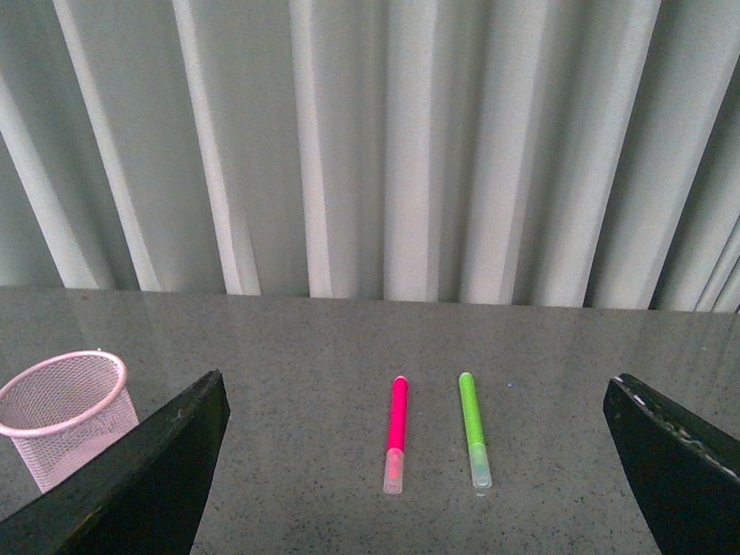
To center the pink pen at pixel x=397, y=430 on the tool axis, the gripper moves 2 cm to the right and 26 cm down.
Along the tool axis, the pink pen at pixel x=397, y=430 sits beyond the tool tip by 23 cm.
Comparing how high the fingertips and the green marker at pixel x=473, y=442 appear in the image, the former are higher.
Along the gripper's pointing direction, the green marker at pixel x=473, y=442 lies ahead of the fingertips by 21 cm.
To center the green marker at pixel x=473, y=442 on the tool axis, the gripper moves 8 cm to the right and 26 cm down.
